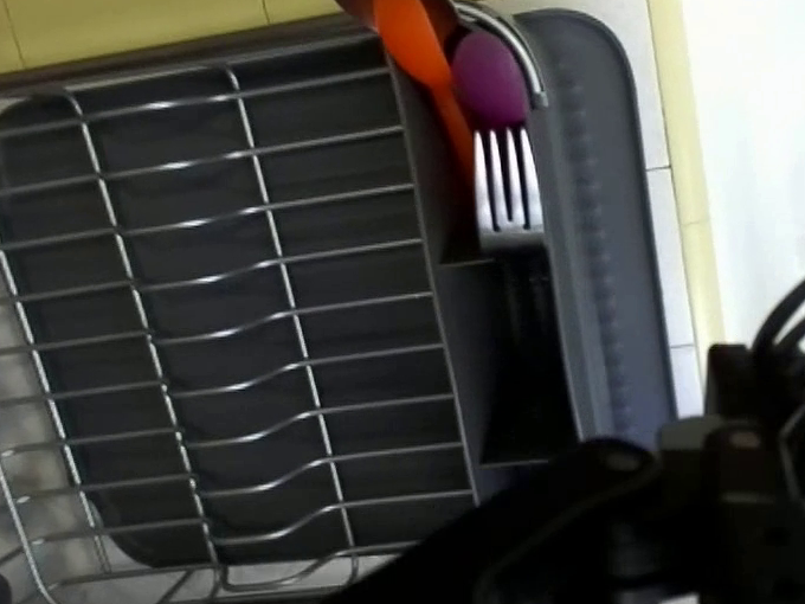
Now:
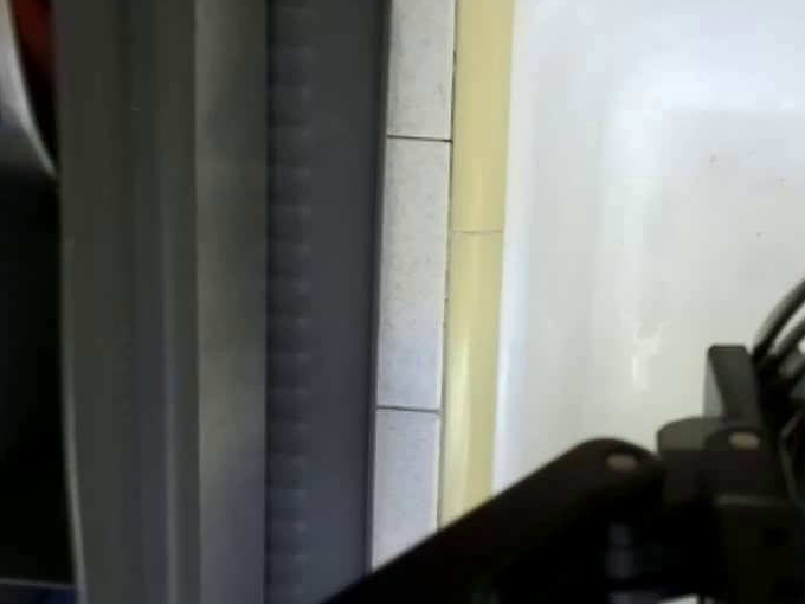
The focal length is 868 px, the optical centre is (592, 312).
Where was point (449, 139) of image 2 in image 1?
[668, 165]
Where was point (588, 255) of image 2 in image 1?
[749, 217]
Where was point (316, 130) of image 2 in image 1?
[602, 183]
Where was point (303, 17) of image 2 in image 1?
[582, 117]
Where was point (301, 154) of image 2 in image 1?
[595, 200]
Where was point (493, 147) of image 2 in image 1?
[695, 163]
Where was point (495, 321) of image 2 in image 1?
[717, 278]
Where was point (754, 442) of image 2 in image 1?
on the gripper
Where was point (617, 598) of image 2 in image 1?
on the gripper
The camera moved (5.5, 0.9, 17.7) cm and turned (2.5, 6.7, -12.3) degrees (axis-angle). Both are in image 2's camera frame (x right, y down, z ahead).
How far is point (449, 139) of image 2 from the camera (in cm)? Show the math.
In image 1: (668, 165)
Lens distortion: small
Corrected for the turn = (668, 165) rotated by (-2.5, -6.7, 12.3) degrees = (592, 213)
Disparity in x = 592 - 449 = 143 px
Pixels from centre = 592 - 592 = 0 px
Depth = (focal length * move right - pixels from centre * move ahead) / disparity = (868 * 5.5 - 0 * 17.7) / 143 = (4774 - 0) / 143 = 4774 / 143 = 33.4 cm
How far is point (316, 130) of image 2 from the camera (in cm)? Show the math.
In image 1: (602, 183)
Lens distortion: small
Corrected for the turn = (602, 183) rotated by (-2.5, -6.7, 12.3) degrees = (524, 215)
Disparity in x = 524 - 316 = 208 px
Pixels from centre = 524 - 592 = -68 px
Depth = (focal length * move right - pixels from centre * move ahead) / disparity = (868 * 5.5 - (-68) * 17.7) / 208 = (4774 - (-1203.6)) / 208 = 5977.6 / 208 = 28.7 cm
